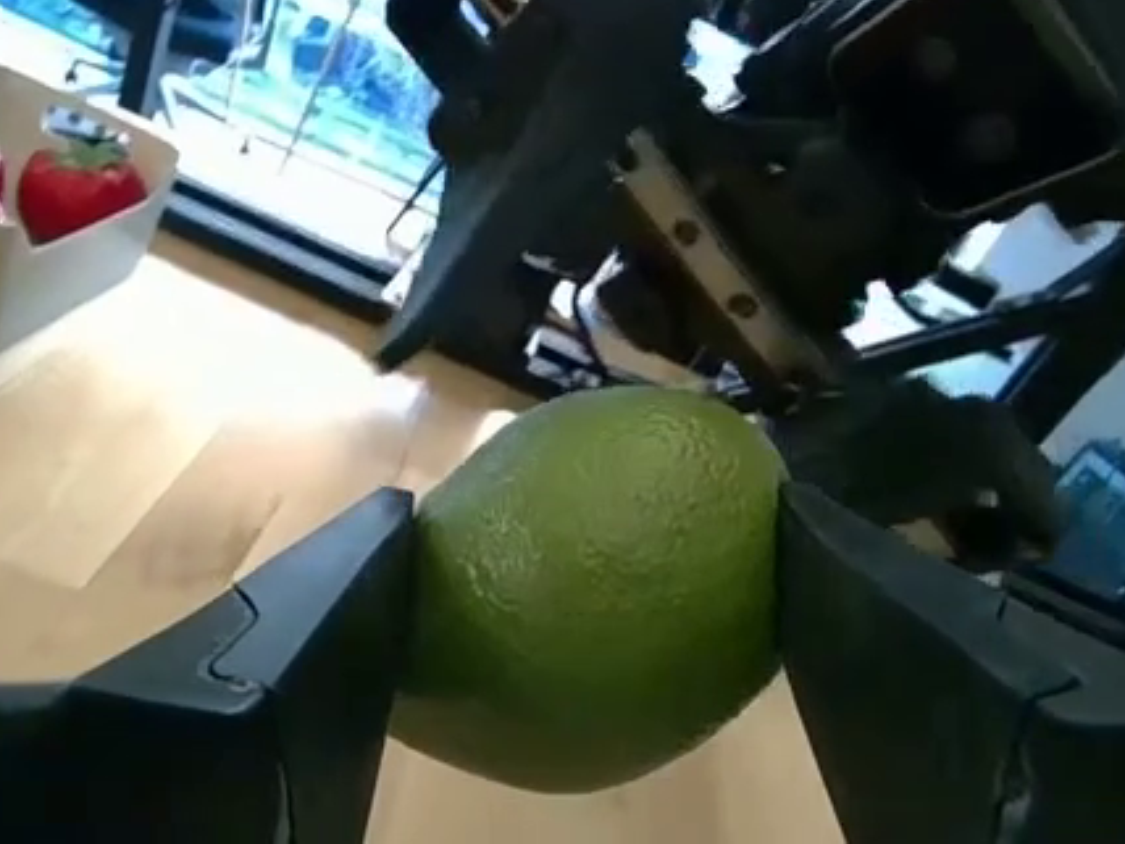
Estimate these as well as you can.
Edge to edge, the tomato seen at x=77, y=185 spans 6.6 cm.
